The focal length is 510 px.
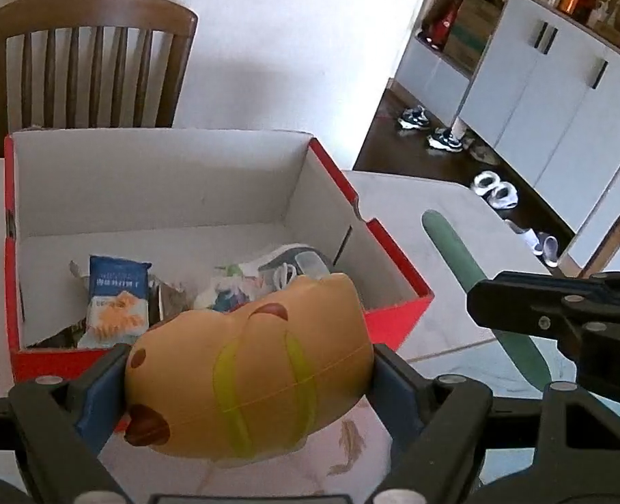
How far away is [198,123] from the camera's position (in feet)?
4.143

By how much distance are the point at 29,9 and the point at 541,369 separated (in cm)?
99.9

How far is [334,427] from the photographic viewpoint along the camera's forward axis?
0.379 metres

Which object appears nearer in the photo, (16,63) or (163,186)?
(163,186)

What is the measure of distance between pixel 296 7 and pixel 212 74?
26.6cm

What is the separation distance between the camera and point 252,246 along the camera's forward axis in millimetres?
503

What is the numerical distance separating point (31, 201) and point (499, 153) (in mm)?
2507

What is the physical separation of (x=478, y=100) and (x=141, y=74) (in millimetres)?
2056

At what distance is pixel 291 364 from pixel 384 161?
244.3 cm

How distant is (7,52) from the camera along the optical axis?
826 mm

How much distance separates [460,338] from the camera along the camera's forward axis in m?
0.502

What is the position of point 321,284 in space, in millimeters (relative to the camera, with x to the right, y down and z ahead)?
(3, 9, 142)

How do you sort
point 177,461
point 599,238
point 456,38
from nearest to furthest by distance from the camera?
point 177,461
point 599,238
point 456,38

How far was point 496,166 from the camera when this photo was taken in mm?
2639

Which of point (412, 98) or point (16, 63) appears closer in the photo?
point (16, 63)

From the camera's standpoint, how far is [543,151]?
2271 mm

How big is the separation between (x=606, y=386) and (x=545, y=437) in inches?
2.78

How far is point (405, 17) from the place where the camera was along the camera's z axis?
1.274 m

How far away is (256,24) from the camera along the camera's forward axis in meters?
1.133

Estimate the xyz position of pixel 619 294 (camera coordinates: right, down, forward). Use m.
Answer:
(0.119, 0.017, 0.169)

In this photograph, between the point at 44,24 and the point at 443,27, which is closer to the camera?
the point at 44,24

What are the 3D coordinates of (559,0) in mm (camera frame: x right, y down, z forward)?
(1302, -1237, 2141)

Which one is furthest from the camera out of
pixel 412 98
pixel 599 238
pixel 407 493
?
pixel 412 98
